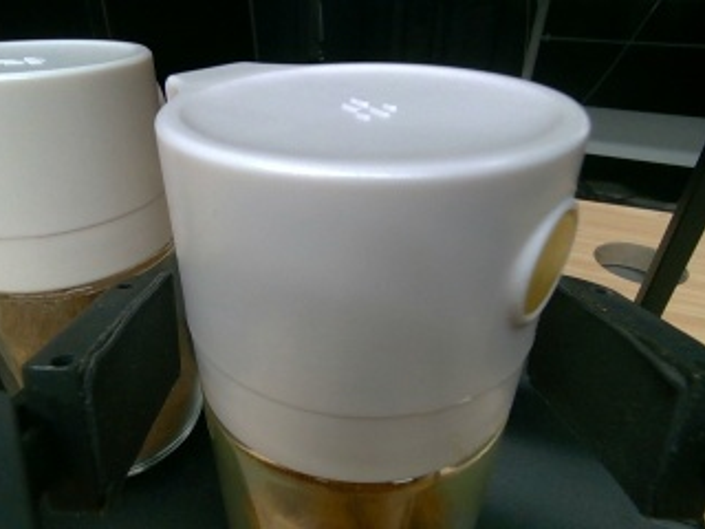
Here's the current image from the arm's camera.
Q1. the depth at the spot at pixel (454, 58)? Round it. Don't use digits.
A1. One hundred eighty-five centimetres

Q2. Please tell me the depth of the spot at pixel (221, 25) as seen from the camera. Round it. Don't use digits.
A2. One hundred nineteen centimetres

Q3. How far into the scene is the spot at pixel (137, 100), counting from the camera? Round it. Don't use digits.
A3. Ten centimetres

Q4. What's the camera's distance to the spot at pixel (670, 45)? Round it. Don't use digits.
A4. One hundred fifty-seven centimetres

